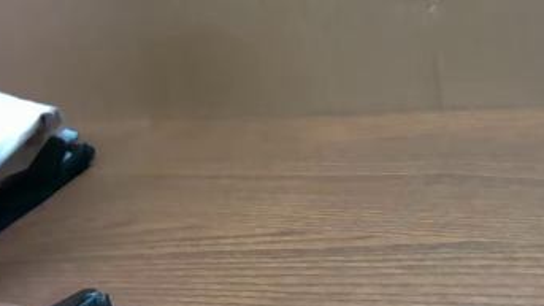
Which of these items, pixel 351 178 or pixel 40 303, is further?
pixel 351 178

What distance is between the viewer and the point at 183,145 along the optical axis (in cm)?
70.2

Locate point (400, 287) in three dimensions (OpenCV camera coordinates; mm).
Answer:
(93, 97, 365)

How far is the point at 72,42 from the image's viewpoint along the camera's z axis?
2.647 ft

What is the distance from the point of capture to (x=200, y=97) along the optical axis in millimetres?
760

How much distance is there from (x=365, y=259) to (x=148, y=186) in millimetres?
300

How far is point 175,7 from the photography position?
69.9 cm

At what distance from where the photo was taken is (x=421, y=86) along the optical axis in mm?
611

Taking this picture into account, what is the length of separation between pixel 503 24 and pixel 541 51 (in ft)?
0.171

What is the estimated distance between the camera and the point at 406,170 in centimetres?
50.8

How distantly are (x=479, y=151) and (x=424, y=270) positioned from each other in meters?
0.186

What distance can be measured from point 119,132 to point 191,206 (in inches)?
11.98

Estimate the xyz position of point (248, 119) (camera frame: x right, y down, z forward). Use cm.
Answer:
(-3.0, -4.7, 72.8)

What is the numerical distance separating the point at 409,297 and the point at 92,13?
0.611 metres

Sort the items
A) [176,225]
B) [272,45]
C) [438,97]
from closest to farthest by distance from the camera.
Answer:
[176,225]
[438,97]
[272,45]

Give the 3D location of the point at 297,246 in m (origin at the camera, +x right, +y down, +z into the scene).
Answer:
(0.023, 0.079, 0.442)

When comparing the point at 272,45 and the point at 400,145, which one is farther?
the point at 272,45

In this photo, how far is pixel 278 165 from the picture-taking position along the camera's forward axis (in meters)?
0.585

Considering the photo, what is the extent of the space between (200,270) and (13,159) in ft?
0.917

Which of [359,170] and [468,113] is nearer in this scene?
[359,170]

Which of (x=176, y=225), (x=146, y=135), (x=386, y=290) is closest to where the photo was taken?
(x=386, y=290)

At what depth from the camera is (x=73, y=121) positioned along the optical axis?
0.894m

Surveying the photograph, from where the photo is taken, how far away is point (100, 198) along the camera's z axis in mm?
611
